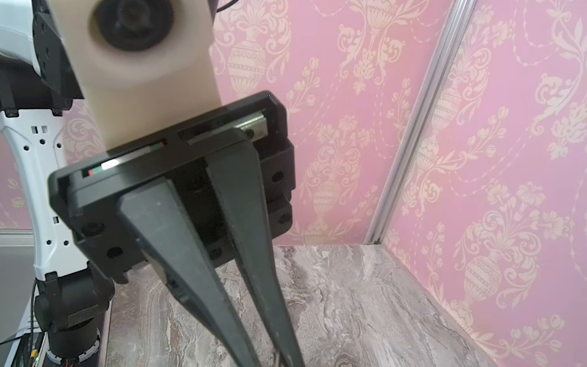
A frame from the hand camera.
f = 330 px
Is the surface at 230,43 more remote from the camera than the surface at 377,35?
A: No
B: Yes
=> A
I need to know: is the surface at 563,311 nearer the camera than the surface at 512,63 is?
A: Yes
B: No
=> A
depth check: the surface at 385,233 beyond the surface at 248,174?
A: No
B: Yes
=> B
How far is the surface at 432,299 from where the picture was taken?
A: 68.4 inches
B: 32.3 inches
C: 22.2 inches
D: 47.0 inches
=> B
